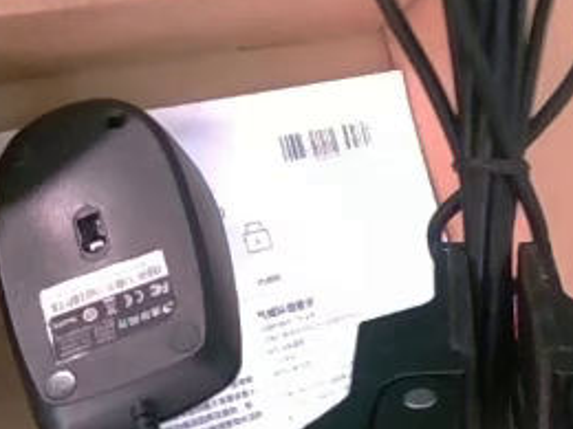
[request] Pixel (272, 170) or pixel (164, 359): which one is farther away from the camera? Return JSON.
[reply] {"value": "pixel (272, 170)"}
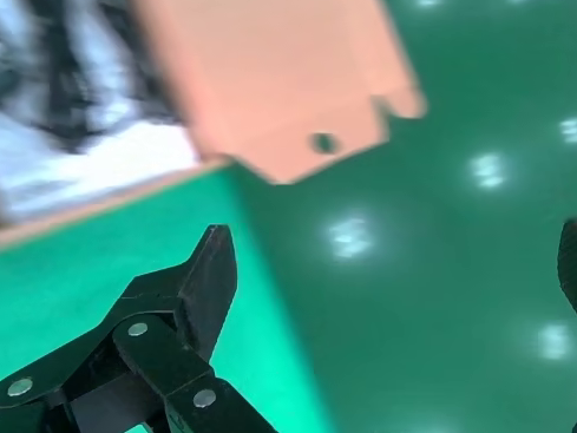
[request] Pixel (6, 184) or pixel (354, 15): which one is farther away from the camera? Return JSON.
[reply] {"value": "pixel (354, 15)"}
